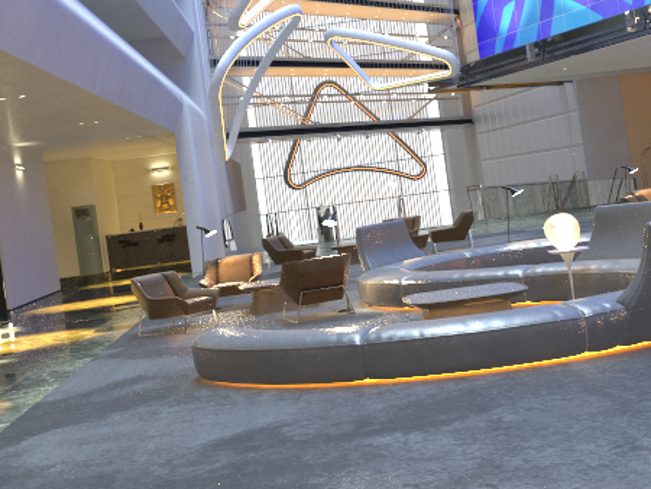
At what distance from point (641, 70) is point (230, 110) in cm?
1433

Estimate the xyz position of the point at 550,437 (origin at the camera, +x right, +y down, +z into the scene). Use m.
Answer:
(1.28, 1.10, 7.42)

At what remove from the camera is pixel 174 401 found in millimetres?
10654

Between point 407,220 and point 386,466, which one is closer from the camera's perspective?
point 386,466

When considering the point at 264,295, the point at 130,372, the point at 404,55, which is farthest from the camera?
the point at 404,55

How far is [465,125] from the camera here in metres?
59.0

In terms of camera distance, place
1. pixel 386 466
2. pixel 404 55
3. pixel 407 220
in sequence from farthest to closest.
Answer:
pixel 404 55 → pixel 407 220 → pixel 386 466

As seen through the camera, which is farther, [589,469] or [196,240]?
[196,240]

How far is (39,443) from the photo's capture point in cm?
945

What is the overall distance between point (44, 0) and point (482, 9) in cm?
2743

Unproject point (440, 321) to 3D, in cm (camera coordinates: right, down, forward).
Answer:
(91, 61, 1019)

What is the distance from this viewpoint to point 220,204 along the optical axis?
39379 mm

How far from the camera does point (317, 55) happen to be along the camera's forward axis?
49.0 m

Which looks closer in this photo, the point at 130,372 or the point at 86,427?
the point at 86,427

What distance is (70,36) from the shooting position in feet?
52.9

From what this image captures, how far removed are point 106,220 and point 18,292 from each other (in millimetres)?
13157

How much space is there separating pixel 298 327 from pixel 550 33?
23101 millimetres

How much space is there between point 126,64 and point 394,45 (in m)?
17.7

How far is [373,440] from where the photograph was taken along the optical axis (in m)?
7.98

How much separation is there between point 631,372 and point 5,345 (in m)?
11.1

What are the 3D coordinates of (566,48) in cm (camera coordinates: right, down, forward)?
(633, -516, 3368)

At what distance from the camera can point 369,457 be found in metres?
7.50

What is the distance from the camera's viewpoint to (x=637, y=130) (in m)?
46.0
